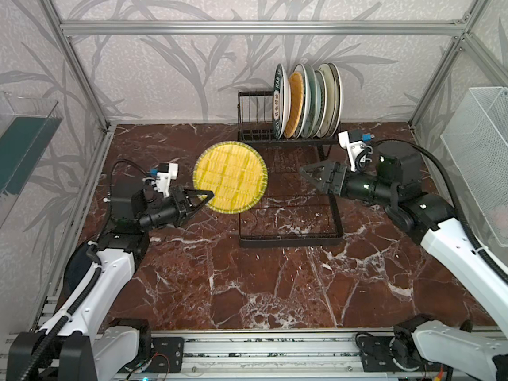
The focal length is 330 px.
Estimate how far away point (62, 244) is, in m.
0.99
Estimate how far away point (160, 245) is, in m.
0.94
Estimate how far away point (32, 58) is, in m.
0.88
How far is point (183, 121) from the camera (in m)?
1.28
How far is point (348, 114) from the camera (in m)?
1.28
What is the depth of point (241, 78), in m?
1.15
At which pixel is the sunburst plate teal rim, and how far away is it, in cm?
(335, 71), 81.1 cm
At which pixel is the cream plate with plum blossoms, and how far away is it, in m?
(334, 89), 0.792 m
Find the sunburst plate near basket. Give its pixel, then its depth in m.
(325, 67), 0.848 m
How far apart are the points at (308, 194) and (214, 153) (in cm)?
39.2
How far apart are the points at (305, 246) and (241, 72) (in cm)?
60.9
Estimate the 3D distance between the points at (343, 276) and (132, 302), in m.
0.56
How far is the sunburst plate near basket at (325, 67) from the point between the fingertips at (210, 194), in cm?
44.0
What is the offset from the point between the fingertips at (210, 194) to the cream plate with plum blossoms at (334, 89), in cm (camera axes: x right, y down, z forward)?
30.0, -25.6, 1.4
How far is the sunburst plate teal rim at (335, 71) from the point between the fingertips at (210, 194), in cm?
43.1
